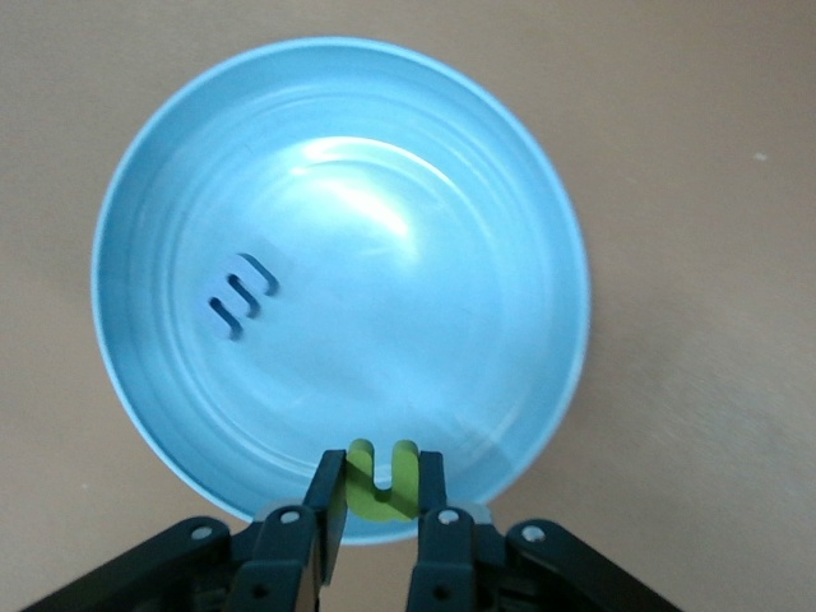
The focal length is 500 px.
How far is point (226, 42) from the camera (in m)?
0.21
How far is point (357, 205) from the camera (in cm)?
20.8
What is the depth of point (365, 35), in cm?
20.1
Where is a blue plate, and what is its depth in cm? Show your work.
Position in the image: (338, 249)
Edges: (92, 291), (584, 257)
Apparent size = sqrt((584 - 92)**2 + (291 - 257)**2) = 493 px
Actual size ~ 19.6 cm
Distance from the camera = focal length * actual size / apparent size = 500 * 19.6 / 493 = 19.9 cm
